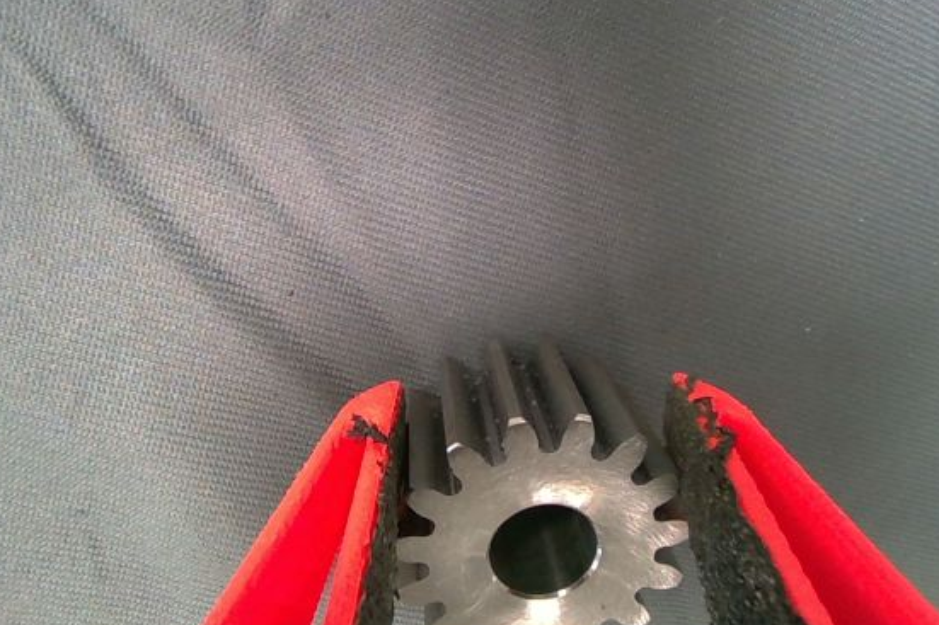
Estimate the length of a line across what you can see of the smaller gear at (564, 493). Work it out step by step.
Real span ≈ 3.3 cm
Edge pixels: (411, 493), (674, 493)
Span in pixels = 674 - 411 = 263 px
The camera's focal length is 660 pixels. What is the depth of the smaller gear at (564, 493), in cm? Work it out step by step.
Depth = focal length × real span / span in pixels = 660 × 3.3 / 263 = 8.3 cm
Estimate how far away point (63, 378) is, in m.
0.10
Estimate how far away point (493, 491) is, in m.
0.08
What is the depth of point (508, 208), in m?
0.10
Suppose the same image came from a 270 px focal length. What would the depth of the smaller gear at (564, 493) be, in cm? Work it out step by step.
Depth = focal length × real span / span in pixels = 270 × 3.3 / 263 = 3.4 cm
